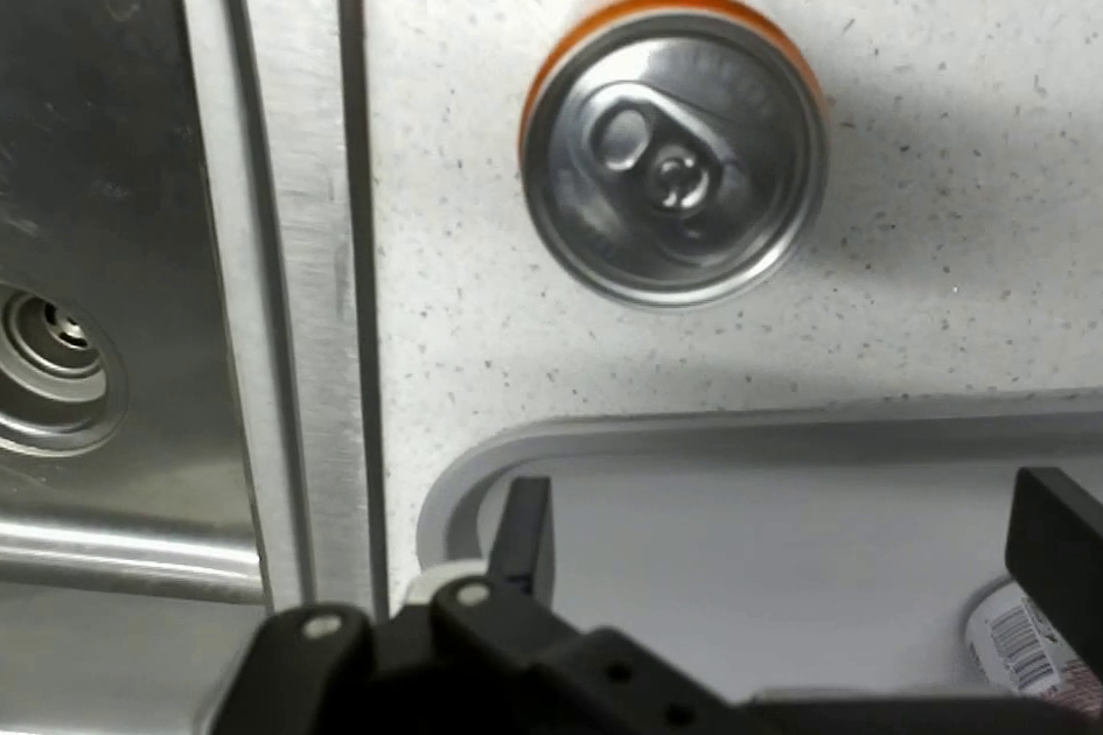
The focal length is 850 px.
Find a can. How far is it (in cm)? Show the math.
Location: (674, 118)
Edges: (519, 154), (826, 154)
Apparent size = 826 − 519 = 307 px
Physical size ≈ 5.4 cm
Depth = focal length × physical size ÷ apparent size = 850 × 5.4 ÷ 307 = 15.0 cm
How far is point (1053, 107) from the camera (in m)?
0.24
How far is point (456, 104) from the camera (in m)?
0.24
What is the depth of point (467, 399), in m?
0.30
